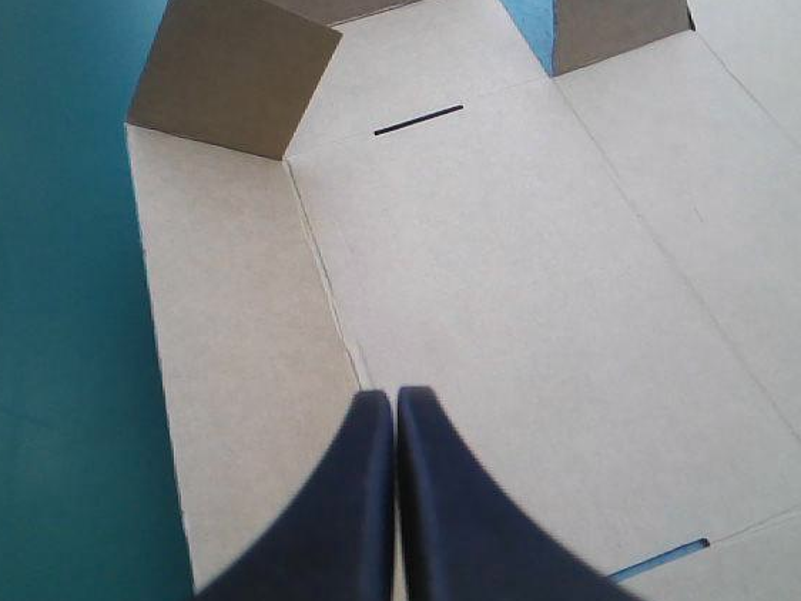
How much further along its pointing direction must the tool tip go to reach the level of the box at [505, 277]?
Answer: ~25.1 cm
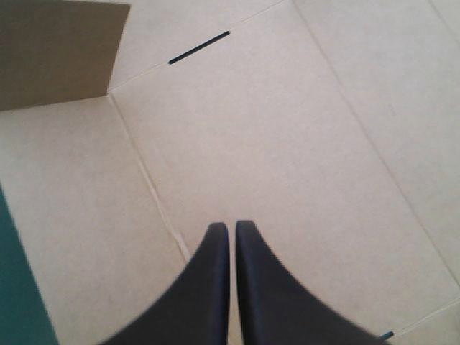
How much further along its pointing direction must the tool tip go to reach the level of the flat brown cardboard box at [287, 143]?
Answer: ~18.6 cm
